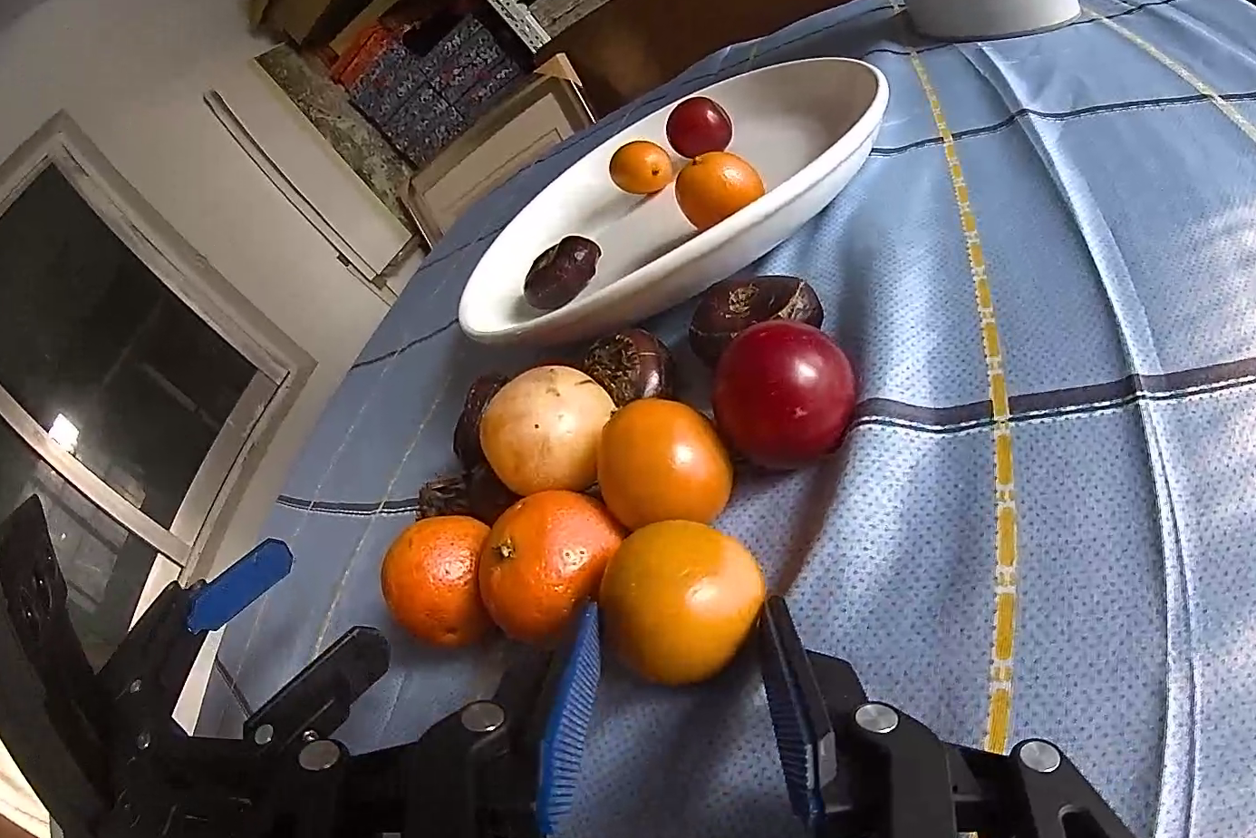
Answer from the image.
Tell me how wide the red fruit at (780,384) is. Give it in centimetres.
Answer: Somewhere near 3.6 centimetres.
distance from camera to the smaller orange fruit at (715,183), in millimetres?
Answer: Around 199 millimetres.
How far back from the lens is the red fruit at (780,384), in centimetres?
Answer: 13.4 centimetres, roughly.
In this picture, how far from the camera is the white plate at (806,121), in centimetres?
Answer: Depth: 26.8 centimetres.
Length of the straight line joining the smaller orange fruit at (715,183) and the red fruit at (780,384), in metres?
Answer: 0.113 metres
